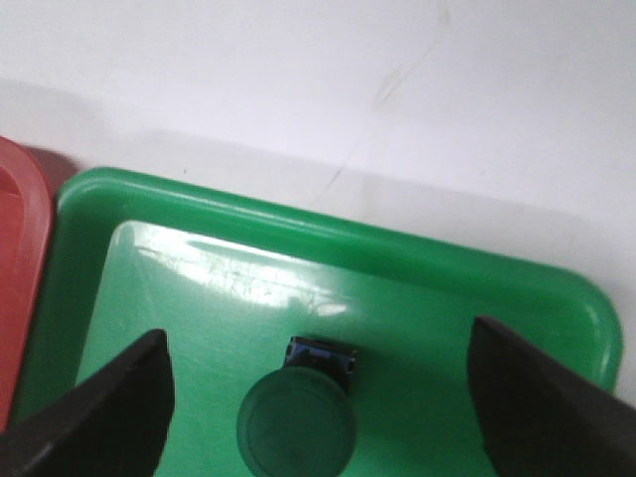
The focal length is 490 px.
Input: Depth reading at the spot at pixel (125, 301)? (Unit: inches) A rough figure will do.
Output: It's roughly 9 inches from the lens.
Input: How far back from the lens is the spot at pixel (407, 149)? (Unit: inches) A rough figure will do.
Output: I'd estimate 9 inches.
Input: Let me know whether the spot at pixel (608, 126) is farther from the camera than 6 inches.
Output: Yes.
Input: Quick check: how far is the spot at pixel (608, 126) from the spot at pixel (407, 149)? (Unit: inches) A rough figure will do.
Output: About 4 inches, straight-line.
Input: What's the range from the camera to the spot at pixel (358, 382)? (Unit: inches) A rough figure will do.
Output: About 9 inches from the camera.
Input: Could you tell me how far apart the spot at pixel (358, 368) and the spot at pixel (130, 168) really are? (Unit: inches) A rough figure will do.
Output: They're about 6 inches apart.
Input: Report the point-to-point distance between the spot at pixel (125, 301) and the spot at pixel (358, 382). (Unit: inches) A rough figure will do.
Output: They're about 5 inches apart.
